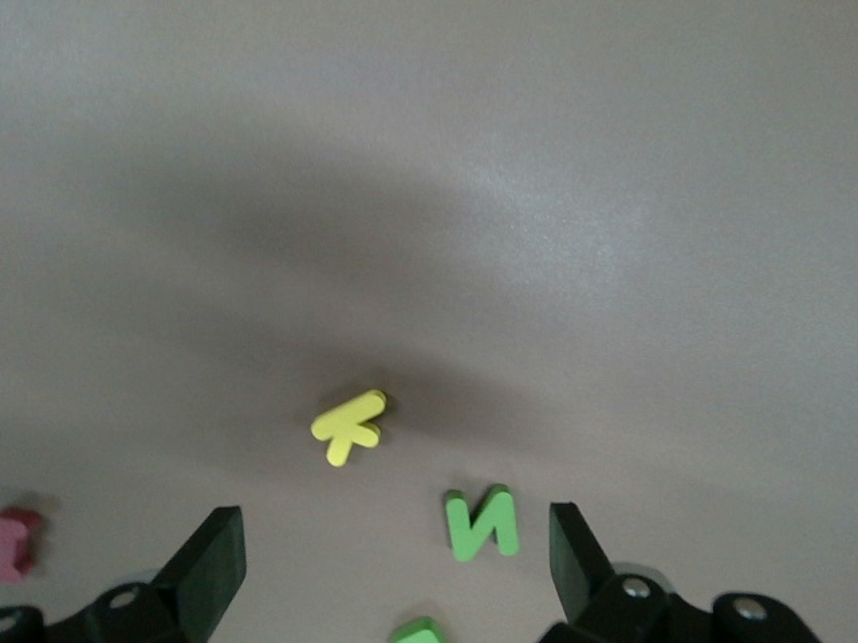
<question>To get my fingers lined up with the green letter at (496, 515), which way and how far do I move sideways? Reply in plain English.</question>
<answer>Should be 4.0 centimeters to the right.</answer>
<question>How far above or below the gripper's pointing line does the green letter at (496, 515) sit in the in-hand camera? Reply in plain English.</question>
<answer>Looks like 3.1 centimeters down.</answer>
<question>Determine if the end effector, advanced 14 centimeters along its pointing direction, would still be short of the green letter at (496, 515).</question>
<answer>no</answer>
